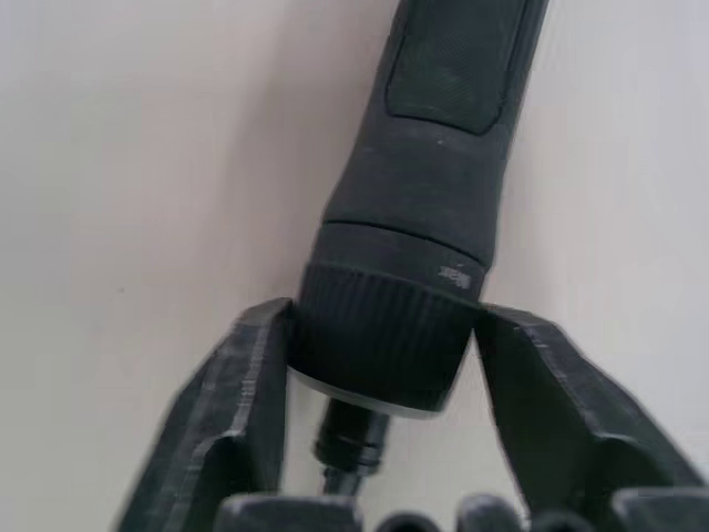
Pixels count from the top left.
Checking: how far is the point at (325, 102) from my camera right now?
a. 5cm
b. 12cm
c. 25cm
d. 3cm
b
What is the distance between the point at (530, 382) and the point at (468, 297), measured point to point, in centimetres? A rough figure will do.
2cm.
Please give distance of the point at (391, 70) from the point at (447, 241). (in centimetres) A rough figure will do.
4cm.
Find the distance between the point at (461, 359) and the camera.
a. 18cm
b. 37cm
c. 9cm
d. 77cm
c
